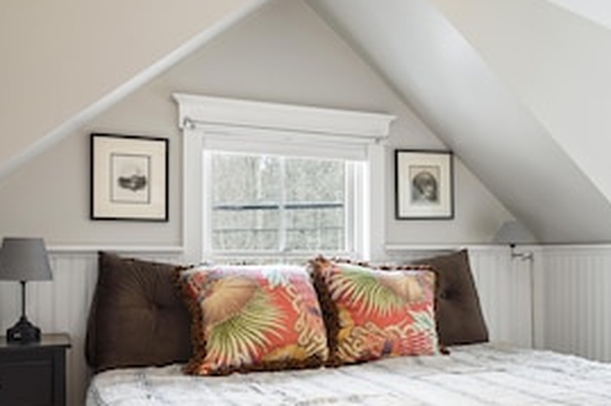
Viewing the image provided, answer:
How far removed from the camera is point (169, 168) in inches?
137

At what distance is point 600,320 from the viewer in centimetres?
358

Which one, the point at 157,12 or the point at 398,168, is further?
the point at 398,168

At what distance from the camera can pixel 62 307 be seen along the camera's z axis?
3.29 m

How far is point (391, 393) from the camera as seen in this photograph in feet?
7.27

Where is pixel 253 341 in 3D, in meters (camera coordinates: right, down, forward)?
(-0.18, 0.50, 2.72)

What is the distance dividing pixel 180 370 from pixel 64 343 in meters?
0.41

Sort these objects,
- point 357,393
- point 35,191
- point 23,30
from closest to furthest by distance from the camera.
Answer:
point 357,393 → point 23,30 → point 35,191

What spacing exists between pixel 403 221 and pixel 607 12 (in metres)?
1.42

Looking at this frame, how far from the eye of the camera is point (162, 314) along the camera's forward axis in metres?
3.04

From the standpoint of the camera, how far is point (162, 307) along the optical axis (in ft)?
10.1

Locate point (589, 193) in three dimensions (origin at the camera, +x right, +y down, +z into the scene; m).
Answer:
(1.31, -0.05, 3.27)

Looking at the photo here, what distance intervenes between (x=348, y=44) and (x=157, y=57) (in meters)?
1.21

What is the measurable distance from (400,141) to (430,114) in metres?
0.21

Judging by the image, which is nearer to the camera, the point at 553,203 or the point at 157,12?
the point at 157,12

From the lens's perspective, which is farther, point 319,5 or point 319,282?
point 319,5

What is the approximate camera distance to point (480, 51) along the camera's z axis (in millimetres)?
2975

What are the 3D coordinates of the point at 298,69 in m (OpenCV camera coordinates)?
(-0.01, -0.64, 3.72)

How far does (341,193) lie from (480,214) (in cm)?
79

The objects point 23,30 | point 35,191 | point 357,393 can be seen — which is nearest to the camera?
point 357,393

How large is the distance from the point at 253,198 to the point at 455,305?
1.09 m

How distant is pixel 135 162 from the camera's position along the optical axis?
3.44m

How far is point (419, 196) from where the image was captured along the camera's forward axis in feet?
12.6
